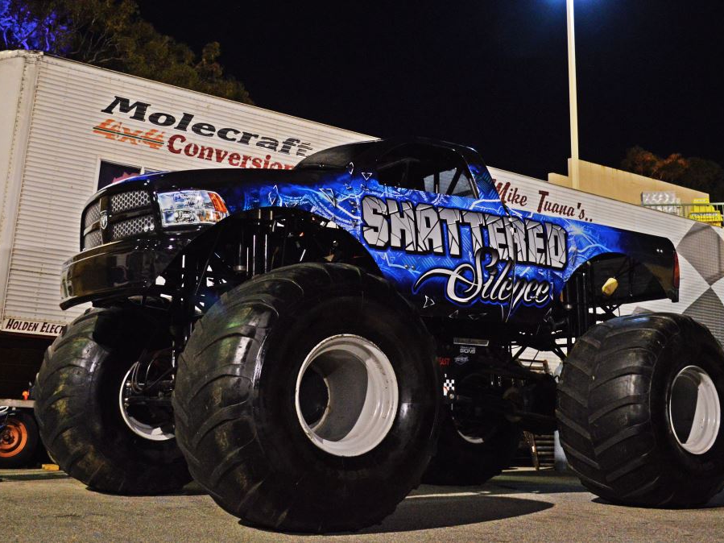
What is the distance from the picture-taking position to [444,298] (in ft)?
21.3

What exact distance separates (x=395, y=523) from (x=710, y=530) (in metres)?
1.89

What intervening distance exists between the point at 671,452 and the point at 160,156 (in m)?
8.77

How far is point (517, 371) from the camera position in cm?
722

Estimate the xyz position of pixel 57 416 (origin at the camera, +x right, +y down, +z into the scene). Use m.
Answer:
(-2.33, 1.11, 6.43)

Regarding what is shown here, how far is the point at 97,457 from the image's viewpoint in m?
6.39

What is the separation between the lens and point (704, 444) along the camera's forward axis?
21.3ft

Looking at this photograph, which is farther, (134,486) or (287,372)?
(134,486)

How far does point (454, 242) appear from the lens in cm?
661

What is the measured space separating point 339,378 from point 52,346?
9.40ft

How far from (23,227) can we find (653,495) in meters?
8.56

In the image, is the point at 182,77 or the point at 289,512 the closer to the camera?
the point at 289,512

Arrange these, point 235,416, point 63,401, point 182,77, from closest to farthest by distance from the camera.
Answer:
1. point 235,416
2. point 63,401
3. point 182,77

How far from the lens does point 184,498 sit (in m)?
6.48

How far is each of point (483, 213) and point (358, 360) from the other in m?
2.31

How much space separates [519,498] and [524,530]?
2.11 metres

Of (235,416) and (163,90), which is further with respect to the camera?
(163,90)

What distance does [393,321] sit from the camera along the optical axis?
16.7 feet

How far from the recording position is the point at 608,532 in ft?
15.7

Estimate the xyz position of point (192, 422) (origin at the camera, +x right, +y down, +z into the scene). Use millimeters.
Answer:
(-881, 787, 4366)

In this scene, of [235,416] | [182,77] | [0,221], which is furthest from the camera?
[182,77]

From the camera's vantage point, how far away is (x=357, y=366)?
204 inches

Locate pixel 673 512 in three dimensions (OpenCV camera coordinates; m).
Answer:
(2.21, 1.71, 5.88)
